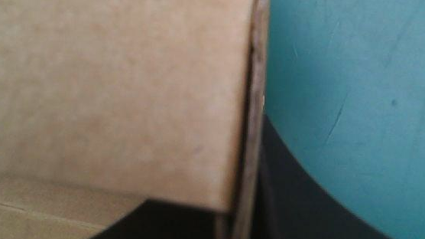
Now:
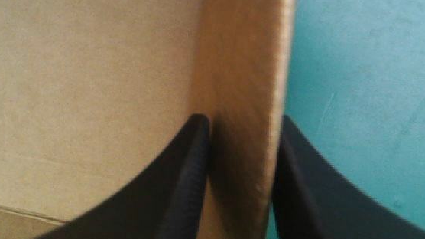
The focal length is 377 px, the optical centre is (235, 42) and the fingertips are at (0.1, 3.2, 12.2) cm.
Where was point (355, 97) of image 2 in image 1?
[354, 24]
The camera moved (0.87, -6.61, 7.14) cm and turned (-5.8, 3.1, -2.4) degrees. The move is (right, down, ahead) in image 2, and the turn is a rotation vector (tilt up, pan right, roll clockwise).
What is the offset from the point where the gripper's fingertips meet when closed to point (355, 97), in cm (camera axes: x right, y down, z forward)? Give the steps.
Match in image 1: (354, 24)
Lens distortion: small
Corrected for the turn = (354, 24) rotated by (5.8, -3.1, 2.4) degrees = (334, -9)
Disparity in y = -9 - 97 = -106 px
Pixels from centre = -9 - 42 = -51 px
Depth = (focal length * move down - pixels from centre * move ahead) / disparity = (377 * (-6.61) - (-51) * 7.14) / (-106) = (-2491.97 - (-364.14)) / (-106) = -2127.83 / (-106) = 20.1 cm
Right of the camera = (x - centre x) * depth / focal length = (355 - 235) * 20.1 / 377 = 6.4 cm
Down from the camera = (y - centre y) * depth / focal length = (97 - 42) * 20.1 / 377 = 2.9 cm
From the fingertips = (right, down, depth) - fingertips = (6.4, 2.9, 20.1) - (0.1, 3.2, 12.2) = (6.3, -0.3, 7.9) cm
Is that point where the fingertips would close? no
